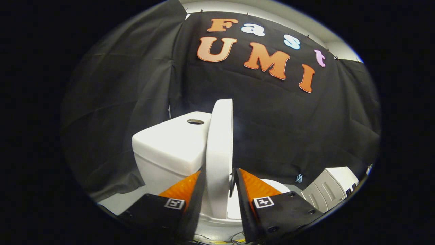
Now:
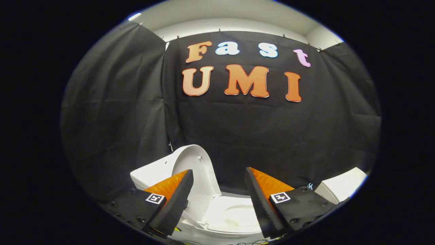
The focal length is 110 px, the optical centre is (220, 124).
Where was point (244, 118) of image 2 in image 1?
[257, 93]
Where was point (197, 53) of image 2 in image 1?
[221, 26]
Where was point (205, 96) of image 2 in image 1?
[222, 64]
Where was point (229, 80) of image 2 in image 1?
[251, 55]
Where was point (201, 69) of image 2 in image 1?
[223, 39]
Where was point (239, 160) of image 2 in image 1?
[241, 136]
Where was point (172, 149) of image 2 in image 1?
[170, 114]
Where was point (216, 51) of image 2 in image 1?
[242, 29]
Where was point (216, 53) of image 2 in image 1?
[241, 30]
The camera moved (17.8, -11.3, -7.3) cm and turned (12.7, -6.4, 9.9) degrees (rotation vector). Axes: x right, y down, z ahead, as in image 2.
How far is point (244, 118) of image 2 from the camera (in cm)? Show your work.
In image 1: (257, 93)
Lens distortion: too large to triangulate
Estimated depth: about 103.6 cm
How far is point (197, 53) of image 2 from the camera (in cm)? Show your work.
In image 1: (221, 26)
Lens distortion: too large to triangulate
Estimated depth: about 105.1 cm
